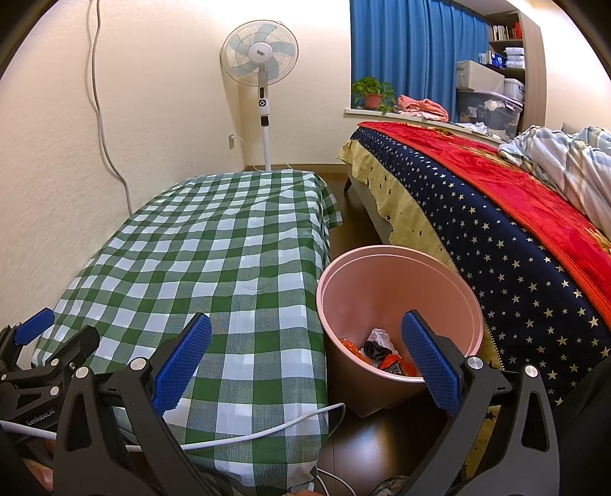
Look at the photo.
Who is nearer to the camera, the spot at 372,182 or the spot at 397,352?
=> the spot at 397,352
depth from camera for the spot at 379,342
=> 44.5 centimetres
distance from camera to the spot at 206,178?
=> 65.4 centimetres
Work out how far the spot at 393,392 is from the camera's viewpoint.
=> 22.5 centimetres
